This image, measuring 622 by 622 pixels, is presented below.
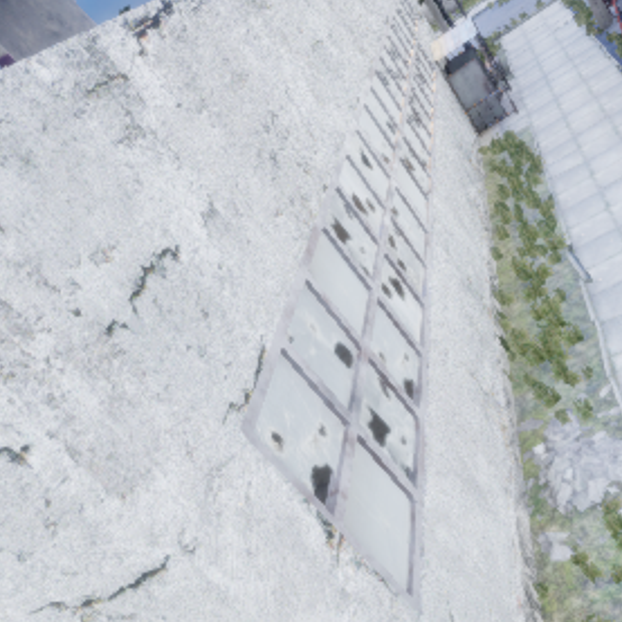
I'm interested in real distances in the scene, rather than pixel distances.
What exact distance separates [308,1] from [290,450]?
896cm

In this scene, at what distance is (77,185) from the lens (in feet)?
17.1

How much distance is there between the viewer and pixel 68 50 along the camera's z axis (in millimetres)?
5956

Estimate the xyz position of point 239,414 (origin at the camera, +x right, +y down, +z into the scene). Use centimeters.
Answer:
(-51, 78, 546)

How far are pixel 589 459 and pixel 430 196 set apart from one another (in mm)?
6417

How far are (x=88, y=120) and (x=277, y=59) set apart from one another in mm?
5008

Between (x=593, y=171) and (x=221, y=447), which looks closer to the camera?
(x=221, y=447)

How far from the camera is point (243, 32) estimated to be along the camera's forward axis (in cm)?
951

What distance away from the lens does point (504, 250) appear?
16.8 meters

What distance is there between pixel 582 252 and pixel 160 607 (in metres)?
12.2

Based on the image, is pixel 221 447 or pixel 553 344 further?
pixel 553 344

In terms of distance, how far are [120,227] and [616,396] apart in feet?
26.4

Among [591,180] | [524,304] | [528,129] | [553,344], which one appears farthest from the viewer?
[528,129]

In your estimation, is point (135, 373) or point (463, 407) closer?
point (135, 373)

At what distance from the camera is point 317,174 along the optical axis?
367 inches

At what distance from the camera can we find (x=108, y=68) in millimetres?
6324

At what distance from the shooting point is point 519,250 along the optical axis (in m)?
15.9

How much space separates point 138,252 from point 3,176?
1041mm

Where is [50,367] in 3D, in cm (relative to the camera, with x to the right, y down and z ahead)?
(-143, 32, 423)

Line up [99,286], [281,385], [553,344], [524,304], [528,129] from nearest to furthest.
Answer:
[99,286], [553,344], [524,304], [281,385], [528,129]

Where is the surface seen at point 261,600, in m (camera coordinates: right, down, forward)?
(-0.30, 1.88, 4.67)

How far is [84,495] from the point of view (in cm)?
417

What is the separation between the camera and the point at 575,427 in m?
10.6
